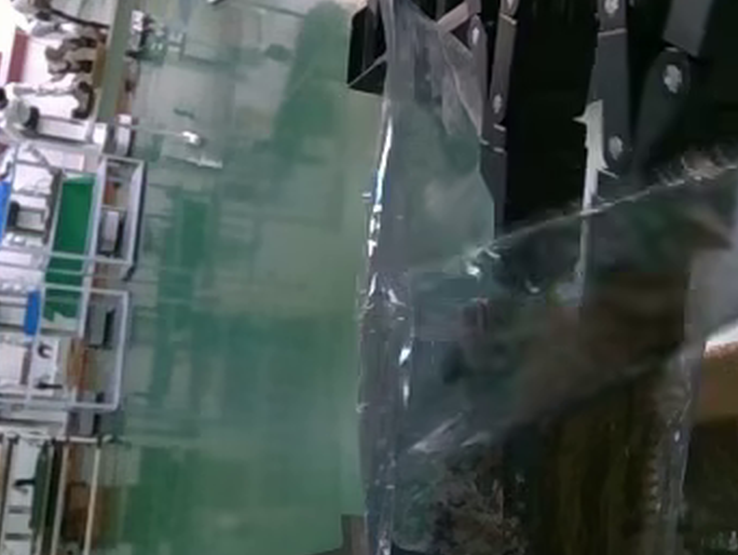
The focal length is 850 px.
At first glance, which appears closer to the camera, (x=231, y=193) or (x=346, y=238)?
(x=346, y=238)

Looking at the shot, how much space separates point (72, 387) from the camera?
671.0 centimetres

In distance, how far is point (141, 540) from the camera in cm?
538.2

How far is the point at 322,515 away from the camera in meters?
2.955

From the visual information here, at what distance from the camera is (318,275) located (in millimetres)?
3316

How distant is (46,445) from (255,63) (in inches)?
134.08

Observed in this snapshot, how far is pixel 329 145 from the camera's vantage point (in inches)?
135.08

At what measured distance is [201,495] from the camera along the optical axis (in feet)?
14.259

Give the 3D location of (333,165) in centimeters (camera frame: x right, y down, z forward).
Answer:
(-14.3, -44.7, 334.9)

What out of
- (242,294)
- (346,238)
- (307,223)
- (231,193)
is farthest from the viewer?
(231,193)

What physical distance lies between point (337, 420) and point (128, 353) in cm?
415.5

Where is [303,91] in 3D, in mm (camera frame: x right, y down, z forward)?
(-302, -849, 3829)

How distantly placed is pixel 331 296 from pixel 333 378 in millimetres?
316

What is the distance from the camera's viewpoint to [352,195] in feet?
10.267

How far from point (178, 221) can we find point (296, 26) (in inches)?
84.84

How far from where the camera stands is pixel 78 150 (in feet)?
22.226

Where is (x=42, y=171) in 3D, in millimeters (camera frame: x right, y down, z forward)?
(-2688, -870, 6811)

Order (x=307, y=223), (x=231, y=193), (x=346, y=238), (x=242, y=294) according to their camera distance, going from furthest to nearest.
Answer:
1. (x=231, y=193)
2. (x=242, y=294)
3. (x=307, y=223)
4. (x=346, y=238)

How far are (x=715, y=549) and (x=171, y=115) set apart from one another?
6.502 meters

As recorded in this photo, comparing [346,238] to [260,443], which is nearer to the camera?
[346,238]

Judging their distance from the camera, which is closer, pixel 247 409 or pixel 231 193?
pixel 247 409

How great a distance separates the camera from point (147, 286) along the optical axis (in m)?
6.421

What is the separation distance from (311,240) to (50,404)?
3.958m
